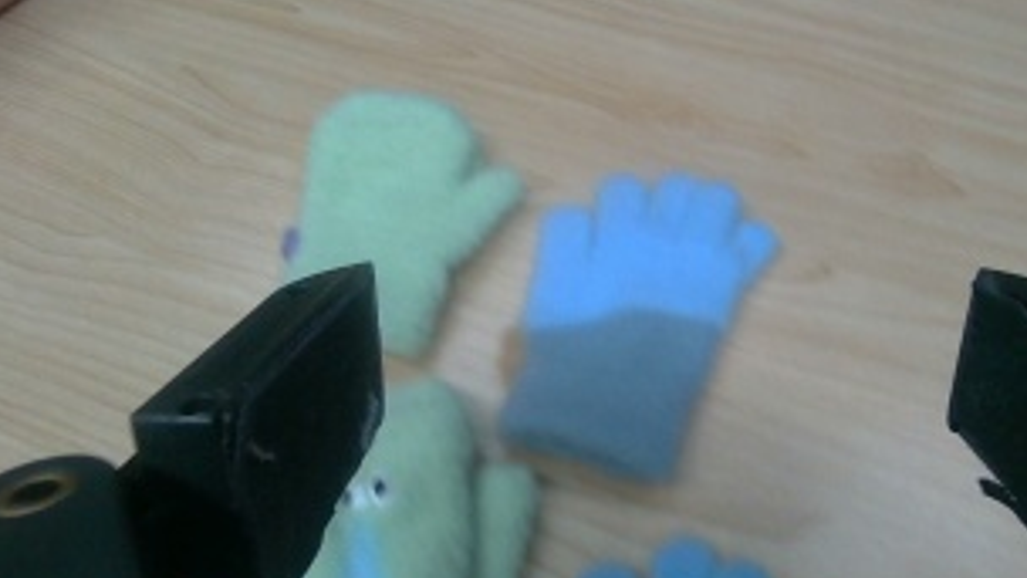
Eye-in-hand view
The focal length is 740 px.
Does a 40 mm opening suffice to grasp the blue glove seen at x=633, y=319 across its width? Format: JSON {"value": false}
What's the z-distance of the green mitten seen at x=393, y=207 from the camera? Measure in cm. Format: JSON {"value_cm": 27.0}
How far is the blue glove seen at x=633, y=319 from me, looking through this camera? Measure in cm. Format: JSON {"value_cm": 25.5}
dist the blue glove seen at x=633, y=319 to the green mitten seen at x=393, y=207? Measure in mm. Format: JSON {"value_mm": 97}
